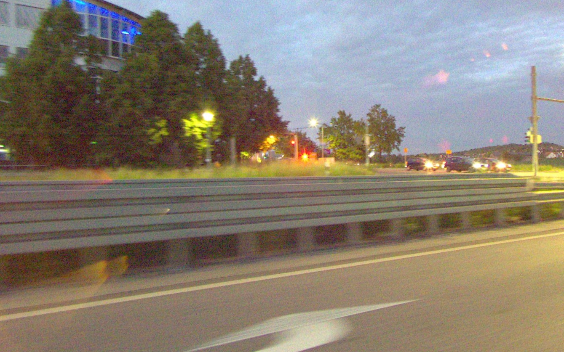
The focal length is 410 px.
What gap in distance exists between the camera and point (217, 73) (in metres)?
33.6

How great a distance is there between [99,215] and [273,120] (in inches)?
1757

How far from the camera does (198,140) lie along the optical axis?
29117mm

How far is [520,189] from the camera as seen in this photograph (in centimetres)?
906

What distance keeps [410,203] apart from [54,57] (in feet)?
93.8

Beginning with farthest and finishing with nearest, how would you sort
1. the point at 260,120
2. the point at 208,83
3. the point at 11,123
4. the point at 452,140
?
the point at 452,140 > the point at 260,120 > the point at 208,83 > the point at 11,123

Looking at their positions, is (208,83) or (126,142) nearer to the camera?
(126,142)

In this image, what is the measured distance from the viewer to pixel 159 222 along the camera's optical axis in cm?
516

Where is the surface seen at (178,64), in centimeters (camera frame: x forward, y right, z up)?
(2975, -731, 763)

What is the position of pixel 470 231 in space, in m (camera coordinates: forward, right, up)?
(8.35, 3.87, -1.09)

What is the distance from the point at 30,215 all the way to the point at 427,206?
618 centimetres

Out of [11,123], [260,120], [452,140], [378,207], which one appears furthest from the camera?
[452,140]

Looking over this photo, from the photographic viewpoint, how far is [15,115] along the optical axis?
89.3 ft

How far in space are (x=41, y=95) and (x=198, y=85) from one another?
12.2 meters

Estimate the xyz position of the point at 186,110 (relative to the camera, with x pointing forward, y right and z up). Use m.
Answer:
(27.71, -6.30, 4.17)

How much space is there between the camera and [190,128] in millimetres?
27670

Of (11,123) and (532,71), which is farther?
(532,71)

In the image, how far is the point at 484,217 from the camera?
966 centimetres

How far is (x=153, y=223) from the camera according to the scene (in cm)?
513

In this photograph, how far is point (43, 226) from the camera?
180 inches

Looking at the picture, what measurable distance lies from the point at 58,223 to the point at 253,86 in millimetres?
43401

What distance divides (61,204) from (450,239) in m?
6.21

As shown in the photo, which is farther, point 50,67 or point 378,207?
point 50,67
